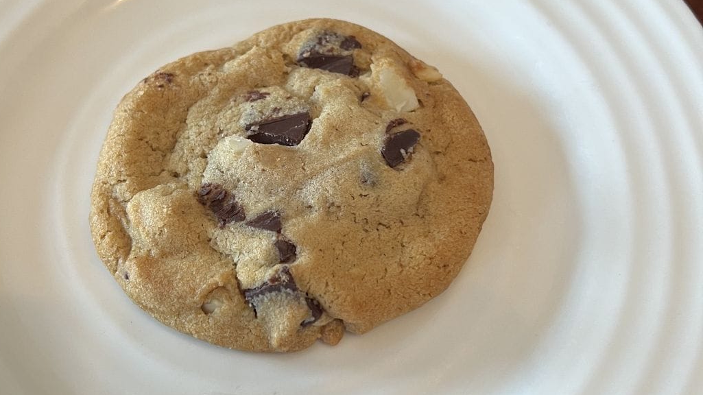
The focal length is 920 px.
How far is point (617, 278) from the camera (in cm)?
19.5
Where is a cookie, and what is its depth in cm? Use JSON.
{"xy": [288, 188], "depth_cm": 19.3}
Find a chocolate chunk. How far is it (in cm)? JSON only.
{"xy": [280, 129], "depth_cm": 20.0}
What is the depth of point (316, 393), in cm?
19.0
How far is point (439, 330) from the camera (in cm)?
19.6
